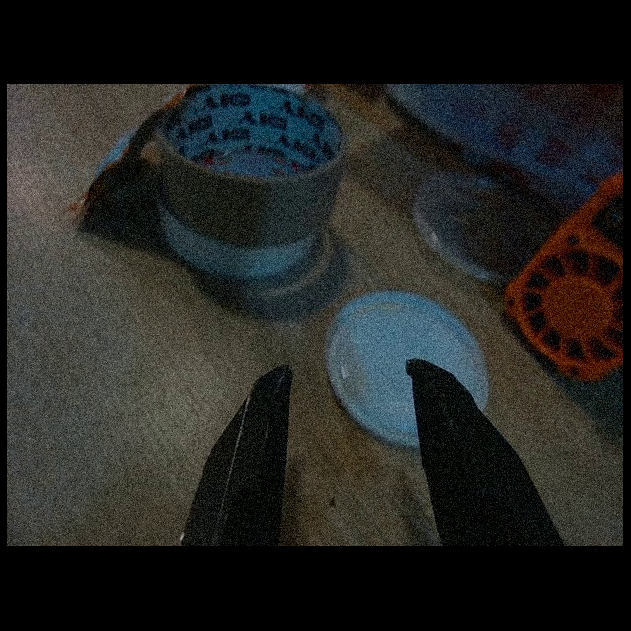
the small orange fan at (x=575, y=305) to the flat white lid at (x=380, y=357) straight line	8.6 cm
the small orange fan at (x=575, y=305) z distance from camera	16.5 cm
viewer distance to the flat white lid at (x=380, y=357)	16.9 cm
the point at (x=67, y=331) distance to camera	14.8 cm
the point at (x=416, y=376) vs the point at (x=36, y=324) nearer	The point at (x=416, y=376)
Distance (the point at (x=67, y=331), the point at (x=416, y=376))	13.0 cm
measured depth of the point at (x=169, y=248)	18.0 cm
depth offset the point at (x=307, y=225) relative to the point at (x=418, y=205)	-5.5 cm
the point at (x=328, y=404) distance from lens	15.2 cm
